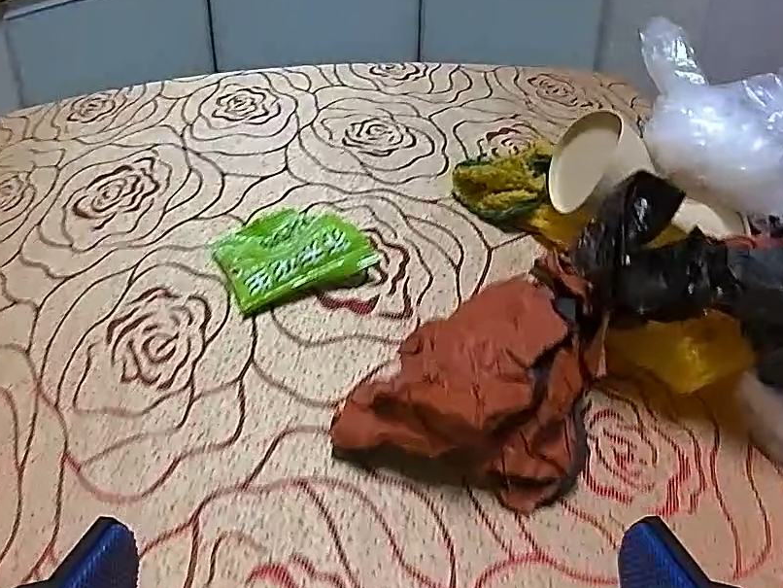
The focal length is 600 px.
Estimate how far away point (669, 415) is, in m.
0.21
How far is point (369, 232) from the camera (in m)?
0.29
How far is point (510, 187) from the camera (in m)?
0.29
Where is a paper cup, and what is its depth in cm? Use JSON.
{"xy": [594, 162], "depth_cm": 25.0}
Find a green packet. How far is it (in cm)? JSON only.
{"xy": [292, 259], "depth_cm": 24.9}
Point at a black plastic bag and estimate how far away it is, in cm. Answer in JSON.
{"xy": [734, 279], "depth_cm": 16.2}
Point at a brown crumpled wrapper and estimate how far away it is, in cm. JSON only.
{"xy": [477, 386], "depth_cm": 16.8}
